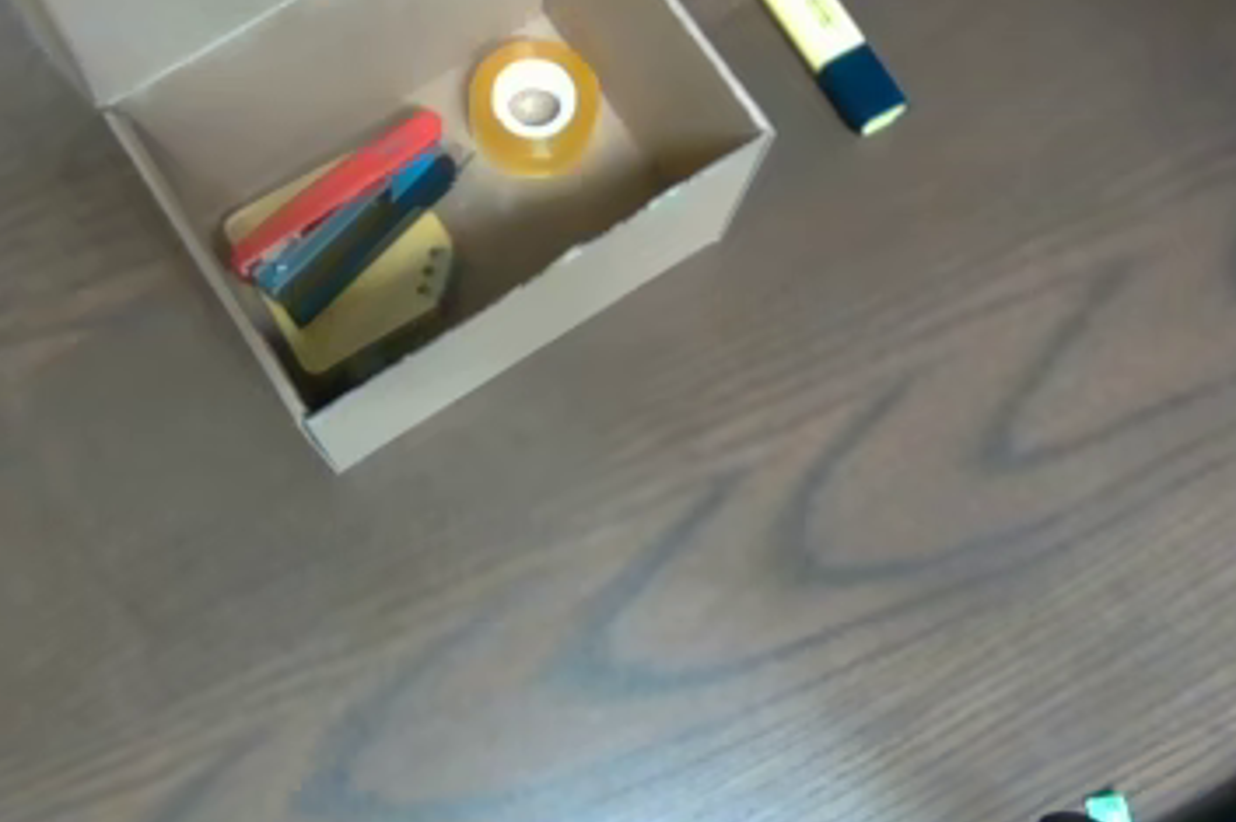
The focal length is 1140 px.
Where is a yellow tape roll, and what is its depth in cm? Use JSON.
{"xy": [533, 89], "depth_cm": 48.7}
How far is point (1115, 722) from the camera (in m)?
0.450
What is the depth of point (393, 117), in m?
0.500
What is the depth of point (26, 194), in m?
0.495
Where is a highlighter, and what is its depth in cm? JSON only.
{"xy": [863, 89], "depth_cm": 48.3}
